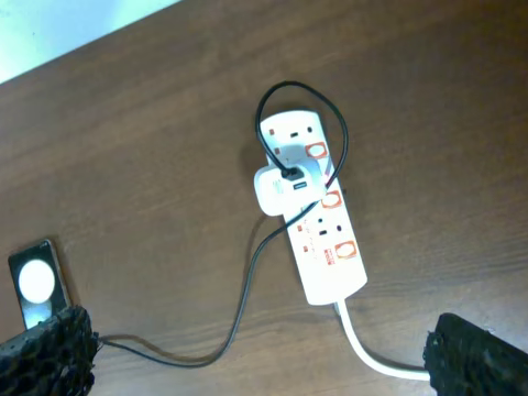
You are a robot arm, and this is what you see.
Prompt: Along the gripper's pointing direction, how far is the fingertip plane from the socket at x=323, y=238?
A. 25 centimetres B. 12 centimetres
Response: A. 25 centimetres

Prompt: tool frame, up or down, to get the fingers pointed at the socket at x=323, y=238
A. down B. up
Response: A. down

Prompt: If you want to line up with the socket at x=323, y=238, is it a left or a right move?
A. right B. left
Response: A. right

